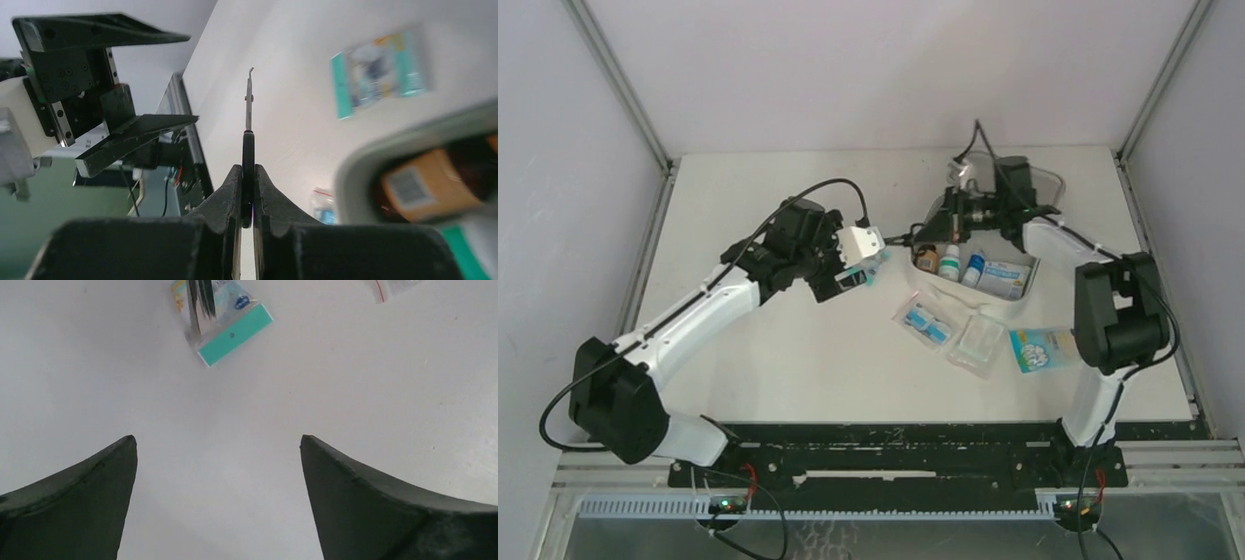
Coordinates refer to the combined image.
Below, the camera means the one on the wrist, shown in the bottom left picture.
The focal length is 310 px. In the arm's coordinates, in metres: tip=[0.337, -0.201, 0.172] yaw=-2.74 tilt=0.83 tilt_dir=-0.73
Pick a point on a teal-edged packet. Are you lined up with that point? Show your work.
Teal-edged packet: pixel (226, 331)
Where the gripper would land if lowered straight down: (290, 402)
Offset right in the picture ≈ -0.060 m
Offset up in the picture ≈ 0.067 m
Picture right, in the arm's axes = (cos(yaw), sin(yaw)) = (cos(-2.74), sin(-2.74)) = (-0.920, -0.391)
Picture up, in the arm's axes = (-sin(yaw), cos(yaw)) = (0.391, -0.920)
Move = offset right · picture right + offset up · picture up = -0.060 · (-0.920, -0.391) + 0.067 · (0.391, -0.920) = (0.081, -0.038) m
Target = tip + move = (0.337, -0.201) + (0.081, -0.038) = (0.418, -0.239) m
Length of the move = √(0.081² + (-0.038)²) = 0.089 m
Lined up (within 0.02 m)? 0.089 ≥ 0.02, so no
